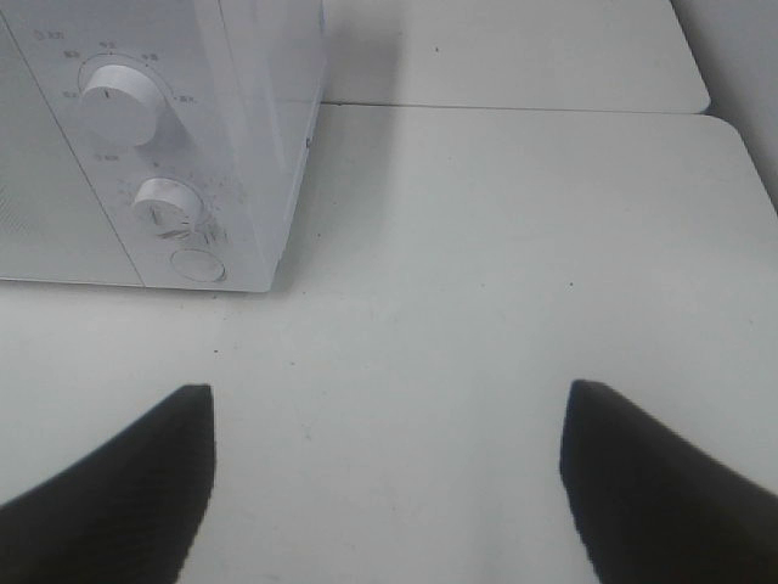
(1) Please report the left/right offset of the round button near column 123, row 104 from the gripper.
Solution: Roughly 123 mm left.
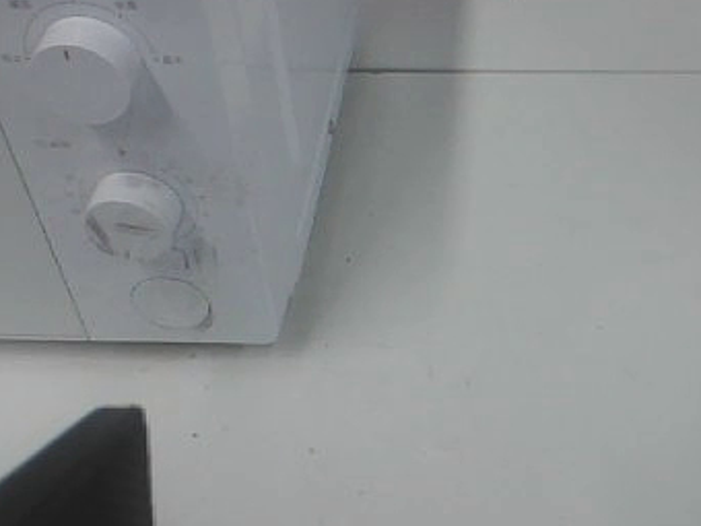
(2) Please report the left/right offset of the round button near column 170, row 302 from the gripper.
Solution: Roughly 120 mm left.
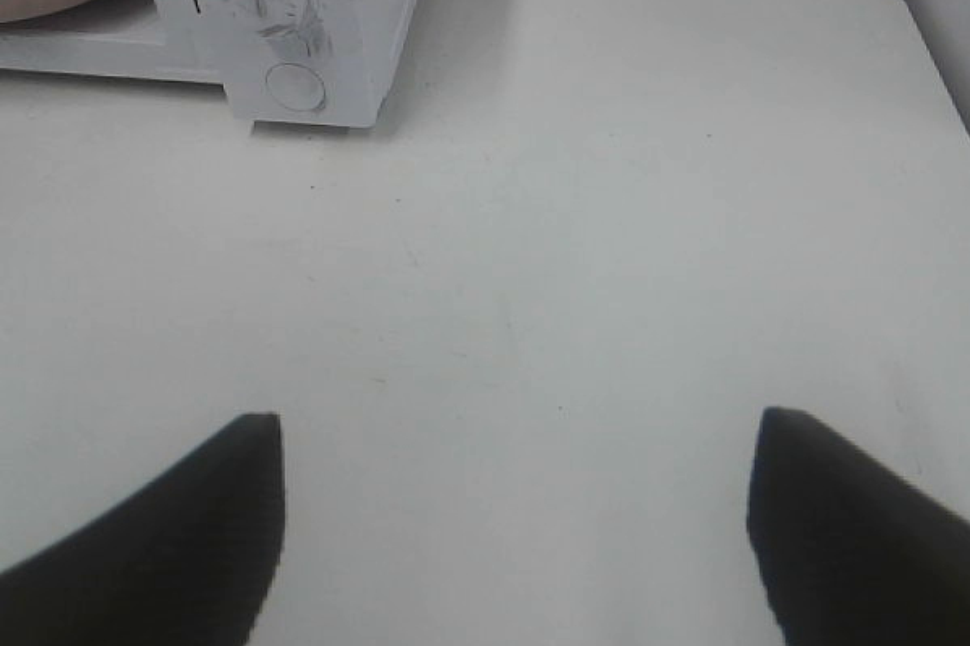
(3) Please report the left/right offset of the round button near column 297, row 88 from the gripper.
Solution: Roughly 129 mm left.
